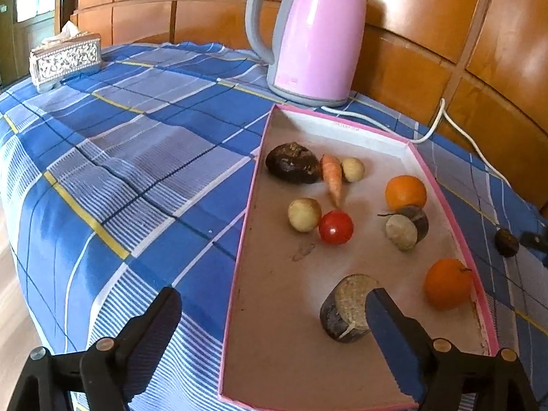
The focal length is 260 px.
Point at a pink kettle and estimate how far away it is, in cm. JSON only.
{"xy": [313, 55], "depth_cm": 33.4}
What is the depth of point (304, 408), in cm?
11.5
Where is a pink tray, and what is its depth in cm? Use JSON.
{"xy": [282, 365], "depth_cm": 13.1}
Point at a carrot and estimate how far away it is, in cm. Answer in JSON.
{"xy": [330, 165], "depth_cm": 24.0}
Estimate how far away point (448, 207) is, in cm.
21.8
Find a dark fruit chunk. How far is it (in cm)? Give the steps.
Position in the image: (292, 163)
Edges: (270, 151), (320, 178)
Size in the image = sqrt((320 - 270)**2 + (178 - 151)**2) = 57 px
Real size ~ 5.1 cm
Distance from the camera = focal length * real size / size in the image = 260 * 5.1 / 57 = 23.3 cm
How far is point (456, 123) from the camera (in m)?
0.434
